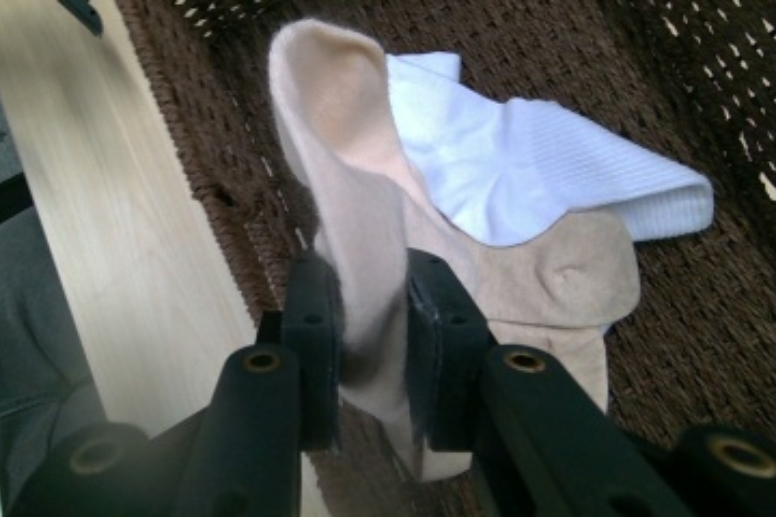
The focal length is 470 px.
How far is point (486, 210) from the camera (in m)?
0.264
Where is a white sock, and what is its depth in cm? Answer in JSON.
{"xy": [533, 162], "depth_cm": 26.1}
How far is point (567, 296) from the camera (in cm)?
23.5
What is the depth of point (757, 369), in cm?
24.1
